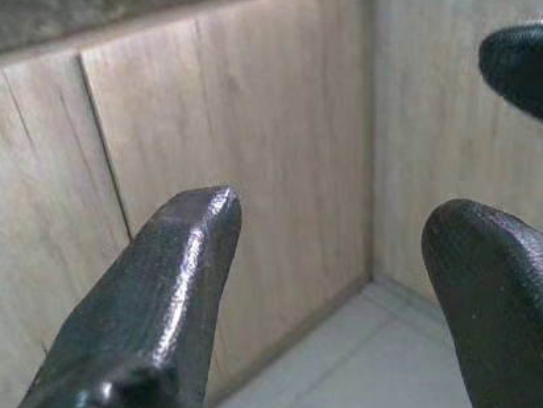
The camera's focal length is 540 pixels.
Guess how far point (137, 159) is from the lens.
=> Approximately 69.0 cm.
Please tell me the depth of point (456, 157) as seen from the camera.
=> Approximately 88.3 cm.
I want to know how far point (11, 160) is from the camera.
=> Approximately 58.8 cm.
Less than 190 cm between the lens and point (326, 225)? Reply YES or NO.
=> YES.
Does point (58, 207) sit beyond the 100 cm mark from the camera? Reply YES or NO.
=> NO.
